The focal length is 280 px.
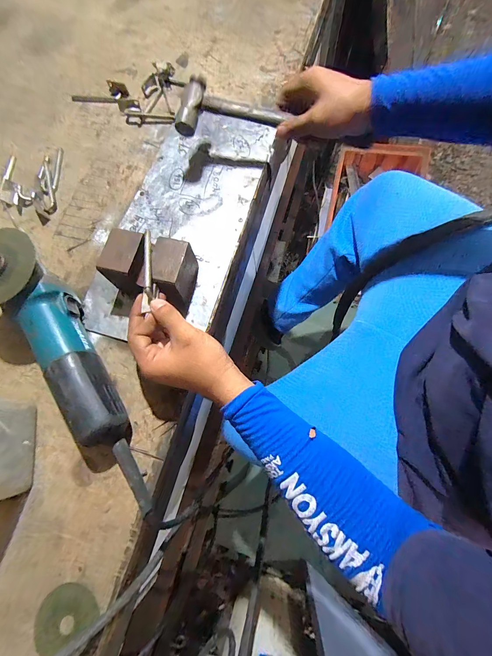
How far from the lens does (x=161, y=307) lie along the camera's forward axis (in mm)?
325

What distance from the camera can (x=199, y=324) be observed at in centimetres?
39.3

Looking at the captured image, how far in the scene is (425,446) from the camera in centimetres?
37.1

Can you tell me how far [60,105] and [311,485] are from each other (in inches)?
29.95

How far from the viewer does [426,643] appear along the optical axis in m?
0.22

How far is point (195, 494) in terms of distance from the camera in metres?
0.61

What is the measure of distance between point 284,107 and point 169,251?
0.889 feet

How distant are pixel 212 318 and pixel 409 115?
0.35 metres

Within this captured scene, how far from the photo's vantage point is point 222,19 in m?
0.57

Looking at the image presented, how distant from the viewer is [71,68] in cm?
56.1

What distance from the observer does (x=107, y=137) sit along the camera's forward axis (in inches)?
20.01

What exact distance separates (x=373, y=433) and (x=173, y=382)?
302 mm

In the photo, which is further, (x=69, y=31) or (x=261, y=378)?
(x=261, y=378)

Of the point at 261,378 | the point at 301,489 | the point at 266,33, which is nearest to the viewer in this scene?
the point at 301,489

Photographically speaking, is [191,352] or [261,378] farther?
[261,378]

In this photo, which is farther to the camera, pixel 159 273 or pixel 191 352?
pixel 159 273

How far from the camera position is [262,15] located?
569 mm

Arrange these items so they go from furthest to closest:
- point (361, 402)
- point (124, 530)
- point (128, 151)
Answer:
1. point (128, 151)
2. point (361, 402)
3. point (124, 530)

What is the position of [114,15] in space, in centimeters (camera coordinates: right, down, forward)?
(-27.0, -64.5, 58.8)

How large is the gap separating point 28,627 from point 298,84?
0.71 m

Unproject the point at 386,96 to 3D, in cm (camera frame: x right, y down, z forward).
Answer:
(16.7, -27.4, 33.8)

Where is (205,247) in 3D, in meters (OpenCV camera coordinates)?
(-0.061, -0.121, 0.429)

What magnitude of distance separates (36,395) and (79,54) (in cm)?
66.6
